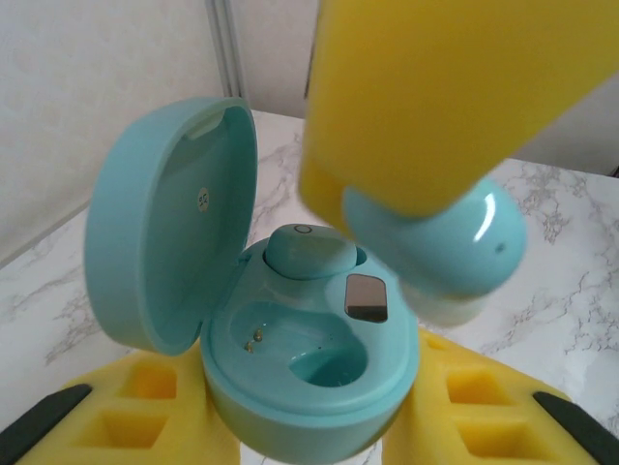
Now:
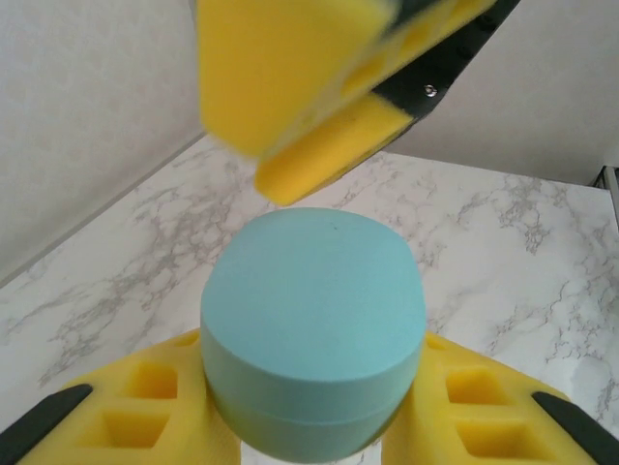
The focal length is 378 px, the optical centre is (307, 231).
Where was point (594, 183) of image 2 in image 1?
[614, 173]
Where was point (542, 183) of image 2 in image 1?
[560, 172]
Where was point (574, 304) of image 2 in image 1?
[594, 296]
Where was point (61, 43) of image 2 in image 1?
[69, 13]
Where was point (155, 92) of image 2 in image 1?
[164, 69]
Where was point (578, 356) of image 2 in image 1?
[599, 349]
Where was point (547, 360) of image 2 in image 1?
[567, 352]
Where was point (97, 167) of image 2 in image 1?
[104, 144]
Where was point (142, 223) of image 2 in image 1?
hidden
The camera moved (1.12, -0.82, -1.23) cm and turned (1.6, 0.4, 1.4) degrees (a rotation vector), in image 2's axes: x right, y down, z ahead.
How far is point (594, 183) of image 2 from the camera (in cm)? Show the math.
In image 1: (614, 173)
Lens distortion: small
Without the rotation = (614, 173) rotated by (-1.6, -0.4, -1.4) degrees = (607, 177)
Parallax in x = 607 - 594 = 13 px
Pixels from centre = 607 - 307 = 300 px
Depth = (focal length * move right - pixels from centre * move ahead) / parallax = (378 * 1.12 - 300 * (-1.23)) / 13 = (423.36 - (-369)) / 13 = 792.36 / 13 = 61.0 cm
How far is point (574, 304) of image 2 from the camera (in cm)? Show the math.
In image 1: (594, 296)
Lens distortion: small
Without the rotation = (594, 296) rotated by (-1.6, -0.4, -1.4) degrees = (593, 300)
Parallax in x = 593 - 574 = 19 px
Pixels from centre = 593 - 307 = 286 px
Depth = (focal length * move right - pixels from centre * move ahead) / parallax = (378 * 1.12 - 286 * (-1.23)) / 19 = (423.36 - (-351.78)) / 19 = 775.14 / 19 = 40.8 cm
